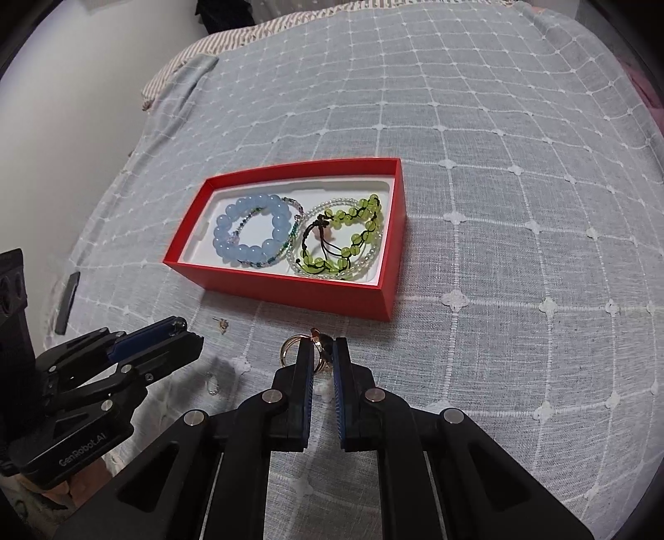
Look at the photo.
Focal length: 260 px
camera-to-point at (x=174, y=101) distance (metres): 0.59
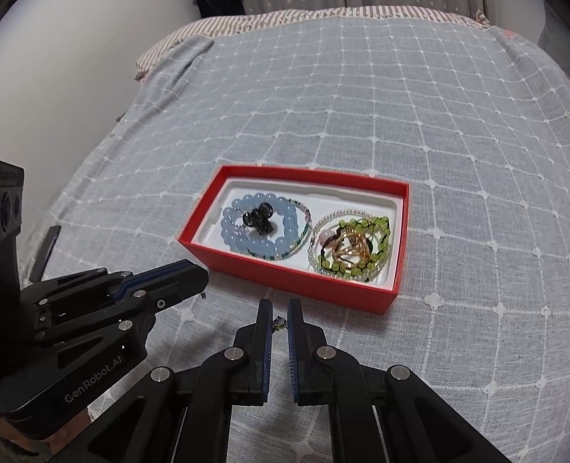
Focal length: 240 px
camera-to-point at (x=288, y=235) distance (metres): 0.19
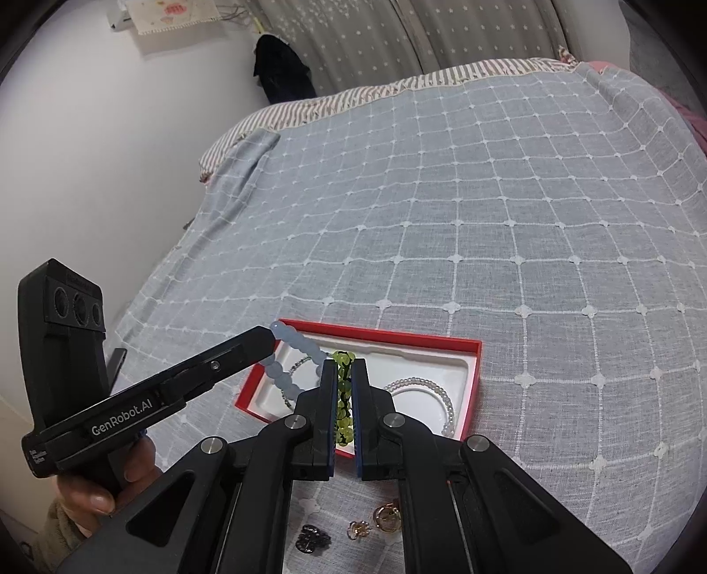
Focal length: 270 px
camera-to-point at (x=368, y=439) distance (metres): 0.07
